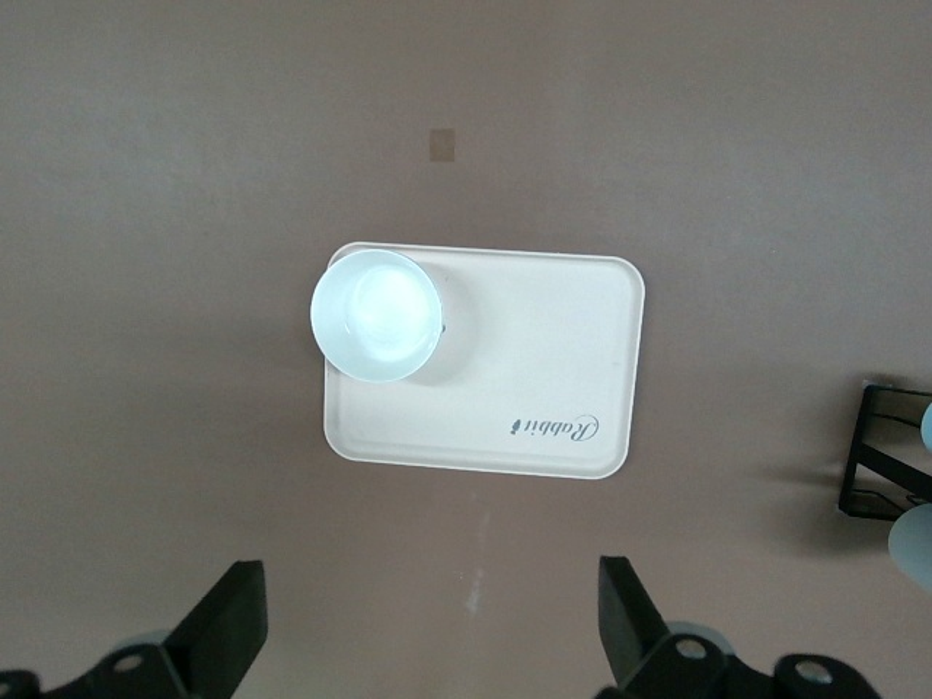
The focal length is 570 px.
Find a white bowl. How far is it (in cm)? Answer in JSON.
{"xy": [376, 316], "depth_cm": 54.3}
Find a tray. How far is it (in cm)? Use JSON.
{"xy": [526, 385], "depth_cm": 56.3}
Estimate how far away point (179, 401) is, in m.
0.59
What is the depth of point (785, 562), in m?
0.57
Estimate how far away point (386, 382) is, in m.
0.57
